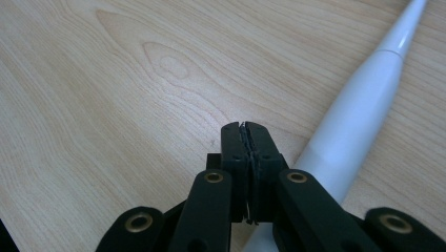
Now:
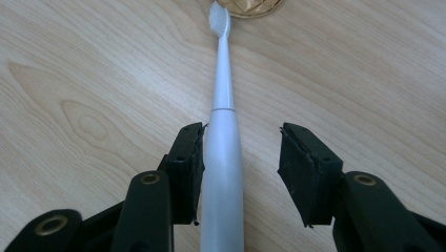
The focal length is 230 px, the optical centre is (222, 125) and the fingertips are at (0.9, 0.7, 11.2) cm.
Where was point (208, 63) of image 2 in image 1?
[300, 10]
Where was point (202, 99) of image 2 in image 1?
[294, 43]
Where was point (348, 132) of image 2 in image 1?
out of view
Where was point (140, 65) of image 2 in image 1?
[225, 11]
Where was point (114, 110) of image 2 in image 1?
[197, 52]
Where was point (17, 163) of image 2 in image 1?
[94, 98]
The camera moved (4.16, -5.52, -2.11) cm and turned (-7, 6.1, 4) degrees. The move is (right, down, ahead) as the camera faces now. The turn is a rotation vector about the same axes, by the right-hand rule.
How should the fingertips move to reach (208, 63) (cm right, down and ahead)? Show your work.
In image 1: (300, 10)
Lens distortion: small
With the camera's turn undone = (300, 10) rotated by (7, -6.1, -4) degrees = (269, -28)
Disparity in y = -28 - 63 = -91 px
Pixels from centre = -28 - 125 = -153 px
Depth = (focal length * move down - pixels from centre * move ahead) / disparity = (230 * (-5.52) - (-153) * (-2.11)) / (-91) = (-1269.6 - 322.83) / (-91) = -1592.43 / (-91) = 17.5 cm
Right of the camera = (x - centre x) * depth / focal length = (208 - 222) * 17.5 / 230 = -1.1 cm
Down from the camera = (y - centre y) * depth / focal length = (63 - 125) * 17.5 / 230 = -4.7 cm
Offset = (right, down, depth) - fingertips = (-1.1, -4.7, 17.5) - (0.9, 0.7, 11.2) = (-2.0, -5.4, 6.3) cm
Would the fingertips close on that exact spot? no
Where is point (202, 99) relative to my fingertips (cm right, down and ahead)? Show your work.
In image 1: (294, 43)
Lens distortion: small
With the camera's turn undone = (294, 43) rotated by (7, -6.1, -4) degrees = (264, 8)
Disparity in y = 8 - 99 = -91 px
Pixels from centre = 8 - 125 = -117 px
Depth = (focal length * move down - pixels from centre * move ahead) / disparity = (230 * (-5.52) - (-117) * (-2.11)) / (-91) = (-1269.6 - 246.87) / (-91) = -1516.47 / (-91) = 16.7 cm
Right of the camera = (x - centre x) * depth / focal length = (202 - 222) * 16.7 / 230 = -1.5 cm
Down from the camera = (y - centre y) * depth / focal length = (99 - 125) * 16.7 / 230 = -1.9 cm
Offset = (right, down, depth) - fingertips = (-1.5, -1.9, 16.7) - (0.9, 0.7, 11.2) = (-2.4, -2.6, 5.5) cm
Would the fingertips close on that exact spot? no
